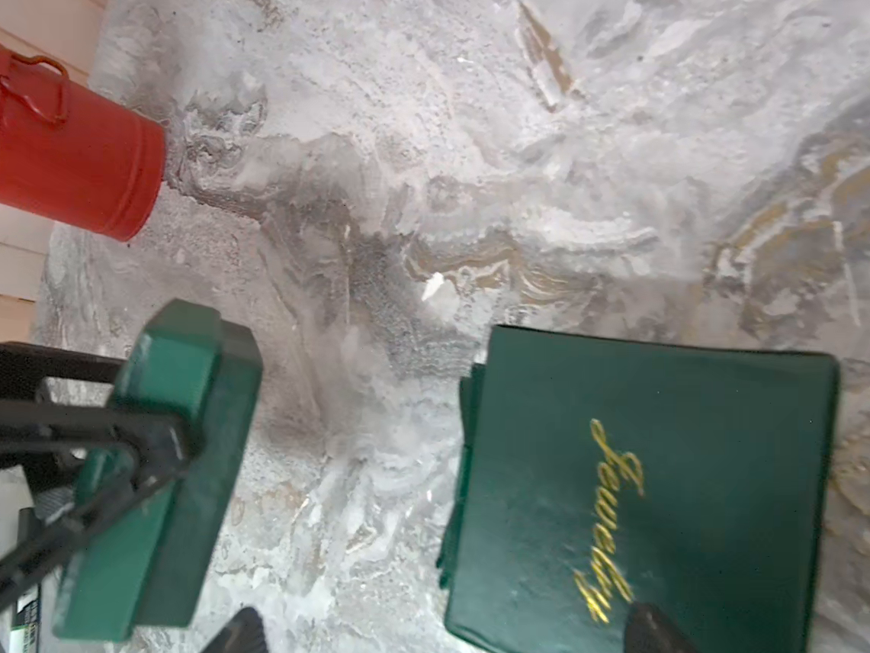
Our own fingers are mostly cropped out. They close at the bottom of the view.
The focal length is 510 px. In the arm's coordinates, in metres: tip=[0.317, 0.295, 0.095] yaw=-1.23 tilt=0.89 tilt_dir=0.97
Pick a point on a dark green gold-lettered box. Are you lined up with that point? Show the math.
Dark green gold-lettered box: at (641, 482)
Where the gripper would land if lowered straight down: (557, 591)
Error right in the picture ≈ 0.023 m
Error up in the picture ≈ 0.026 m
Picture right, in the arm's axes = (cos(yaw), sin(yaw)) = (cos(-1.23), sin(-1.23)) = (0.334, -0.942)
Picture up, in the arm's axes = (-sin(yaw), cos(yaw)) = (0.942, 0.334)
Move = error right · picture right + error up · picture up = 0.023 · (0.334, -0.942) + 0.026 · (0.942, 0.334) = (0.032, -0.013) m
Target = tip + move = (0.317, 0.295) + (0.032, -0.013) = (0.349, 0.282) m
Distance to move = √(0.032² + (-0.013)²) = 0.035 m
Lined up (within 0.02 m)? 0.035 ≥ 0.02, so no
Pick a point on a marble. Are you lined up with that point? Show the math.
Marble: at (839, 123)
Where the gripper would land if lowered straight down: (557, 591)
Error right in the picture ≈ 0.073 m
Error up in the picture ≈ 0.116 m
Picture right, in the arm's axes = (cos(yaw), sin(yaw)) = (cos(-1.23), sin(-1.23)) = (0.334, -0.942)
Picture up, in the arm's axes = (-sin(yaw), cos(yaw)) = (0.942, 0.334)
Move = error right · picture right + error up · picture up = 0.073 · (0.334, -0.942) + 0.116 · (0.942, 0.334) = (0.134, -0.030) m
Target = tip + move = (0.317, 0.295) + (0.134, -0.030) = (0.451, 0.265) m
Distance to move = √(0.134² + (-0.030)²) = 0.137 m
Lined up (within 0.02 m)? 0.137 ≥ 0.02, so no
